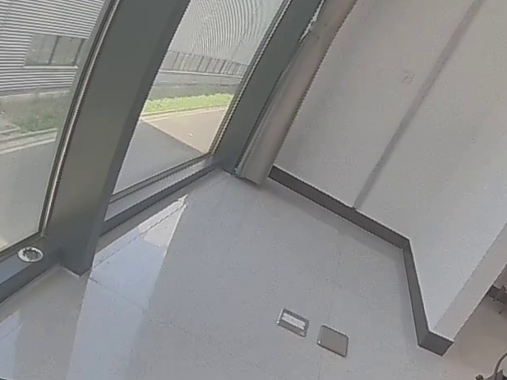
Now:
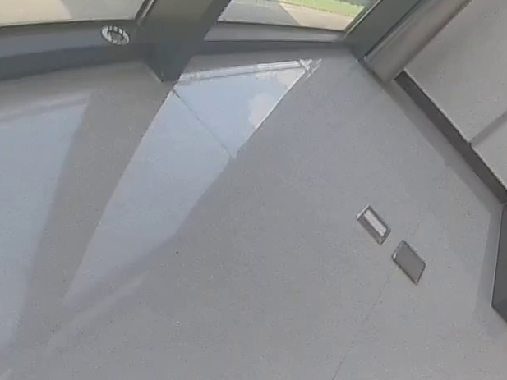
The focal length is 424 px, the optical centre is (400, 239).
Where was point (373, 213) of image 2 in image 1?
[289, 313]
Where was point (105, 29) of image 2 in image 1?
[20, 253]
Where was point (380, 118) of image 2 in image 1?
[267, 220]
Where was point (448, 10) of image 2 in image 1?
[293, 102]
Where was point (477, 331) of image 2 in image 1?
[414, 372]
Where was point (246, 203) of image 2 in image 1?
[185, 350]
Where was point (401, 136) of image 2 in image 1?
[291, 228]
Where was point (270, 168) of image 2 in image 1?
[192, 311]
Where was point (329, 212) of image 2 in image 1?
[252, 327]
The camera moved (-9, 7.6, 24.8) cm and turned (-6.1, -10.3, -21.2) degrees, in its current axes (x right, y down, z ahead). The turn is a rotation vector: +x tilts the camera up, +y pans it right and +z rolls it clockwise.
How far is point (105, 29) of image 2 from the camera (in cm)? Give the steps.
In image 1: (20, 253)
Lens distortion: too large to triangulate
Depth by eye ≈ 79.8 cm
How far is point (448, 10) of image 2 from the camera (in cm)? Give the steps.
In image 1: (293, 102)
Lens distortion: too large to triangulate
Depth by eye ≈ 210.3 cm
